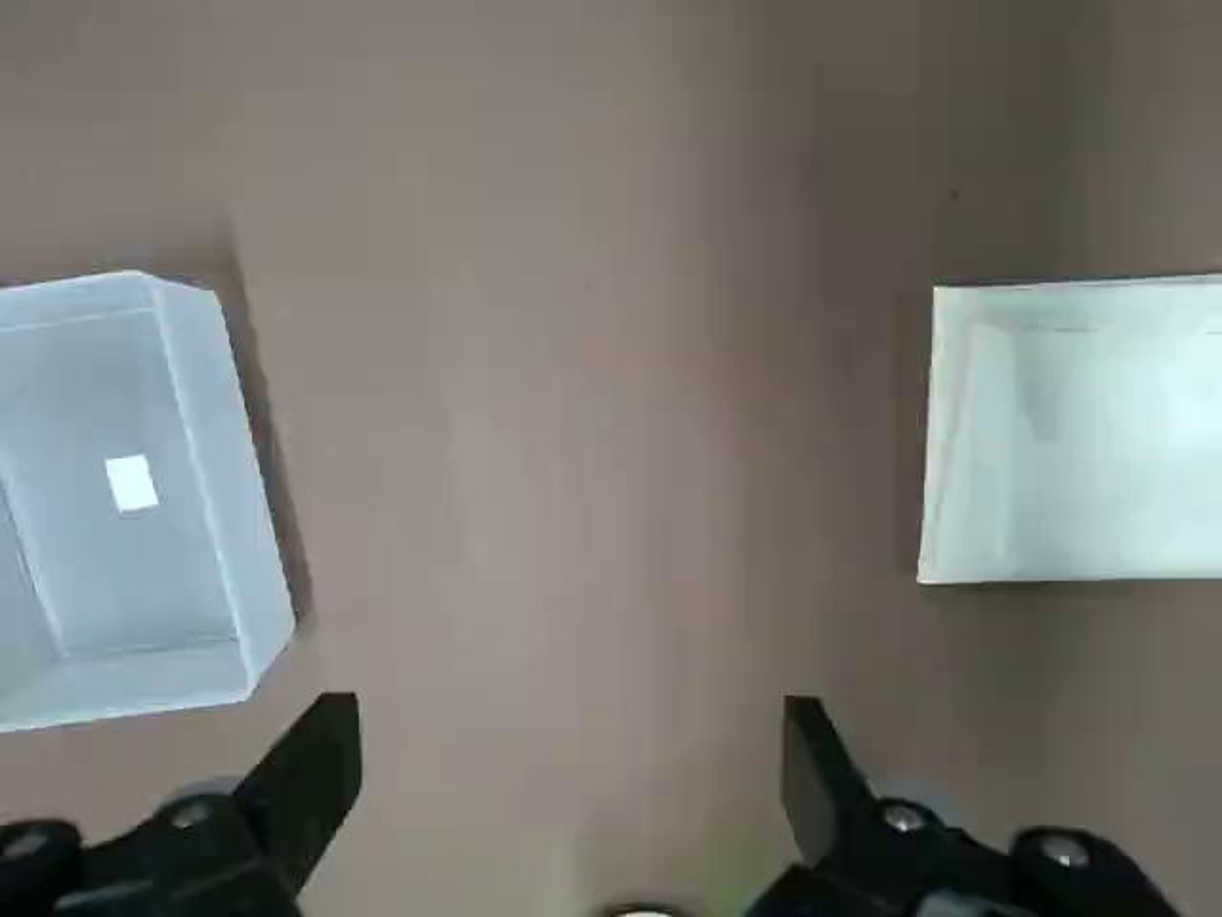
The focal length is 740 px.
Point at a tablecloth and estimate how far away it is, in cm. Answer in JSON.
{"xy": [1075, 426], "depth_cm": 61.1}
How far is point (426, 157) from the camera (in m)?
0.58
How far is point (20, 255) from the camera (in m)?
0.59
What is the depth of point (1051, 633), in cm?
65.0
